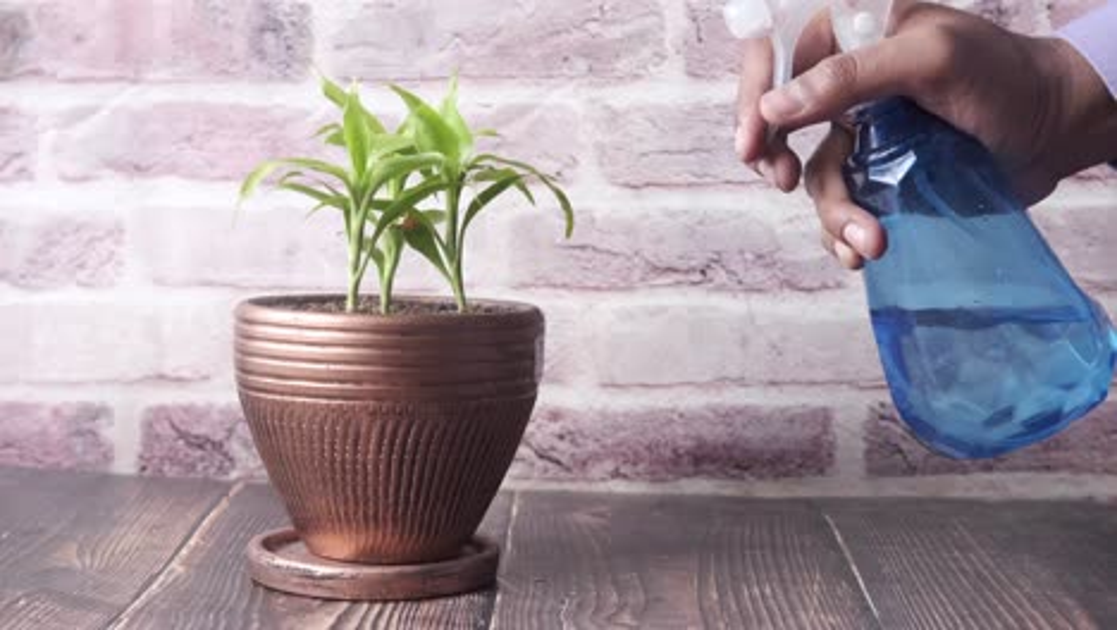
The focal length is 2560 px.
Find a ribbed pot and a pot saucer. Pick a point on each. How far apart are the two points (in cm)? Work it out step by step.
Ribbed pot: pixel (387, 418), depth: about 100.7 cm
Pot saucer: pixel (366, 578), depth: about 101.6 cm
Offset in the image plane: about 6.4 cm
Depth offset = 101.6 - 100.7 = 0.9 cm
Total distance = sqrt(offset in the image plane^2 + depth offset^2) = sqrt(6.4^2 + 0.9^2) = 6.5 cm
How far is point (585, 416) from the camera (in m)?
1.266
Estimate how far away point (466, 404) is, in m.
1.015
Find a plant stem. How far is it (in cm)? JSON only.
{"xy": [454, 246], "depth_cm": 104.8}
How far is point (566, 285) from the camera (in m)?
1.258
